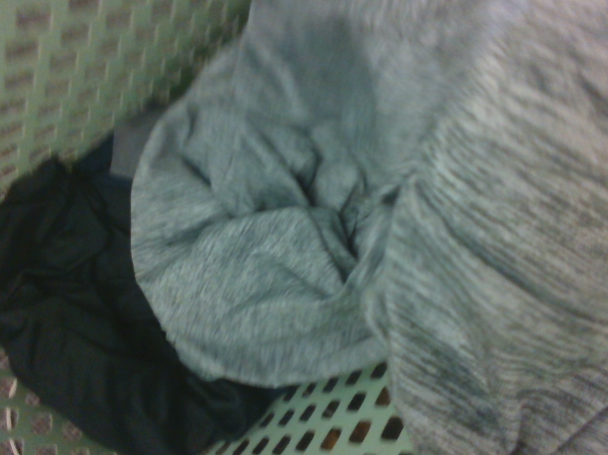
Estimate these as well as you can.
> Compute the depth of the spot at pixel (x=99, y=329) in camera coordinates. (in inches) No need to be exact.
24 inches.
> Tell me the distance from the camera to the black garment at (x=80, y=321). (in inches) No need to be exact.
24 inches.
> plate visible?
No.
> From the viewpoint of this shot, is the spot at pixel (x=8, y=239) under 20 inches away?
No.
